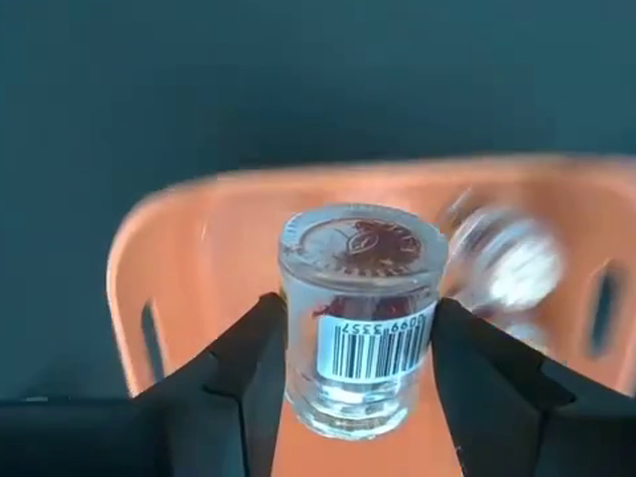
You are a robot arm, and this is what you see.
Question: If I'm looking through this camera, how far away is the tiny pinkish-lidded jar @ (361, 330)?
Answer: ~8.6 centimetres

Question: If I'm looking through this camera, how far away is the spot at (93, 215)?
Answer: ~20.7 centimetres

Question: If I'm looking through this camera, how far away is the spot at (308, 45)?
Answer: ~18.6 centimetres

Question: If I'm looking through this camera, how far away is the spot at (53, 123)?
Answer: ~18.9 centimetres

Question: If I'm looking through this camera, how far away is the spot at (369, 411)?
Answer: ~9.4 centimetres

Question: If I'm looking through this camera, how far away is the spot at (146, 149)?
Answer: ~19.7 centimetres

